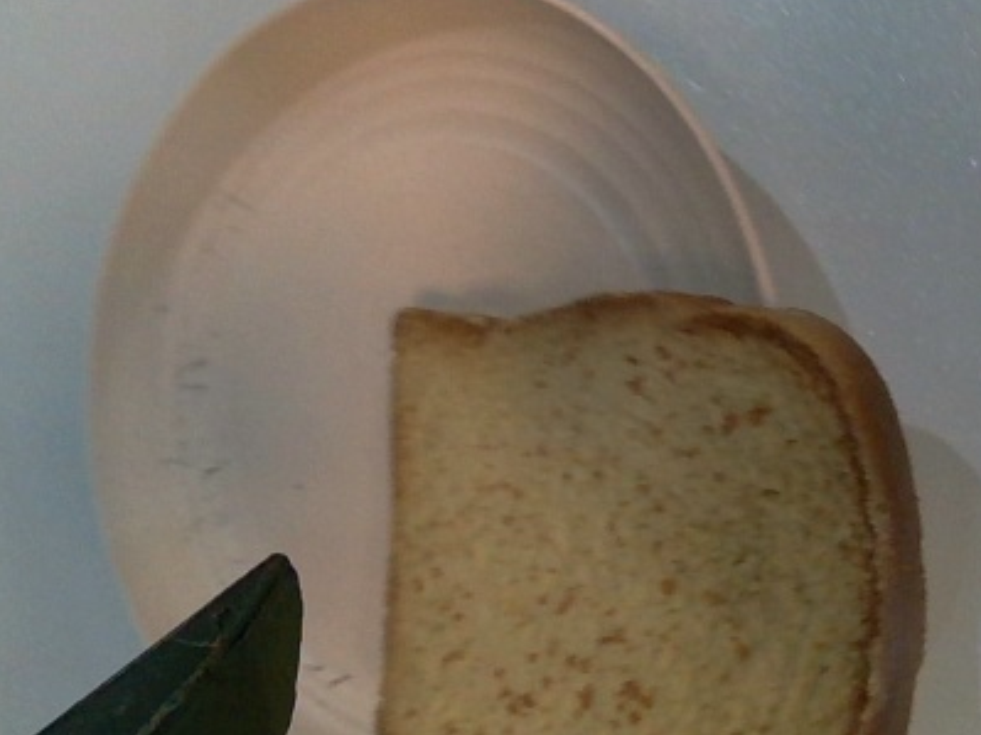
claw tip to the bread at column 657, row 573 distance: 0.092 meters.
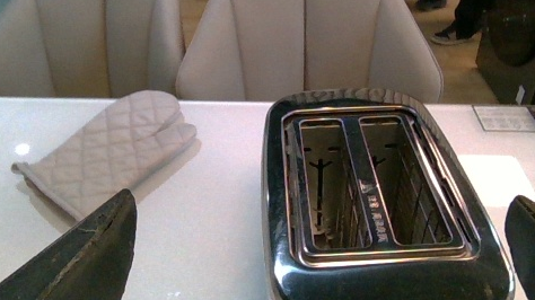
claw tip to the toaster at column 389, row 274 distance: 0.193 meters.
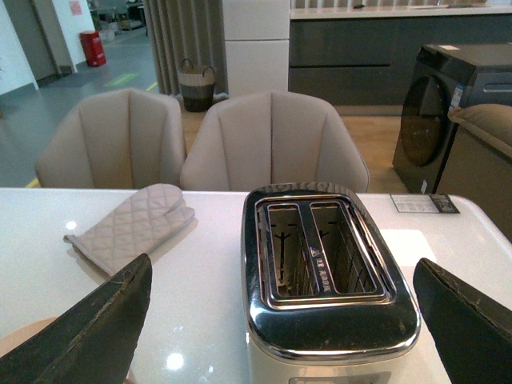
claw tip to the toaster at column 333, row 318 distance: 0.191 meters.
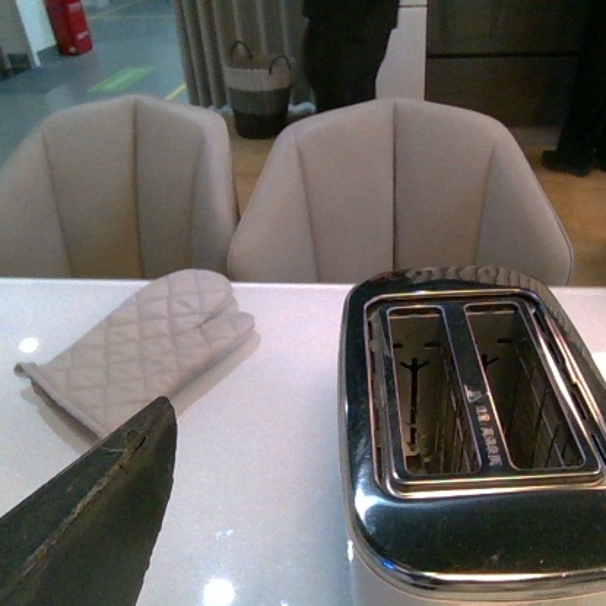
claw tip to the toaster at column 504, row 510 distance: 0.192 meters.
